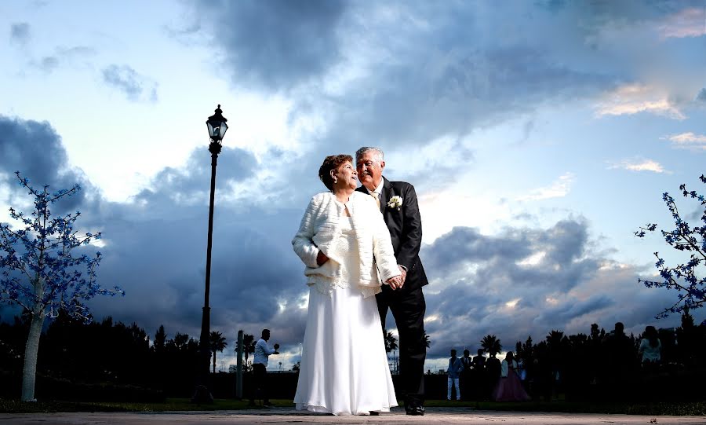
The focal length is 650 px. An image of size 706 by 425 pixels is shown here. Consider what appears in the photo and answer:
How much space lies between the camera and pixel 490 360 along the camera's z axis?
2300cm

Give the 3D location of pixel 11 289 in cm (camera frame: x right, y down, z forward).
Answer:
(-755, 170, 1447)

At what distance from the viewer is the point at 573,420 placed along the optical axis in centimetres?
578

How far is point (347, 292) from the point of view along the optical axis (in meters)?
6.25

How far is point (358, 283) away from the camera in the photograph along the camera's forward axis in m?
6.29

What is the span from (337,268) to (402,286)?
0.87 meters

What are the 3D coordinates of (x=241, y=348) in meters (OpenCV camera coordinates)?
(-3.73, 4.53, 21.86)

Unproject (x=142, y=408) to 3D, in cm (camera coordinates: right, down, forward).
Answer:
(-375, 347, 1164)

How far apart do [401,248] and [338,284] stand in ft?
3.24

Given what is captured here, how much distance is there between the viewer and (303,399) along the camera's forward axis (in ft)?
20.5

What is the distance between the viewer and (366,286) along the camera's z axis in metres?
6.31

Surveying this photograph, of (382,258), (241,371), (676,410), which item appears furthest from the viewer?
(241,371)

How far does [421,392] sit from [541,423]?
1.78 meters

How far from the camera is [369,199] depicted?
6.53 meters

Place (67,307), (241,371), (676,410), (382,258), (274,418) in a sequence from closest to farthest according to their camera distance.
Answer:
(274,418)
(382,258)
(676,410)
(67,307)
(241,371)

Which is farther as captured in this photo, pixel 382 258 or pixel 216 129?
pixel 216 129

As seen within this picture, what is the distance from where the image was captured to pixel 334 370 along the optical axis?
611 cm

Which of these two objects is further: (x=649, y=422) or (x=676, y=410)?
(x=676, y=410)

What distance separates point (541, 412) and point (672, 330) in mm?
18033

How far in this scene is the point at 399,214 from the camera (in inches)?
278

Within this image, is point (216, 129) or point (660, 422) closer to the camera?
point (660, 422)

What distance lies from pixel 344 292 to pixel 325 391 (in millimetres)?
939

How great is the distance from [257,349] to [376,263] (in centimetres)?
1067
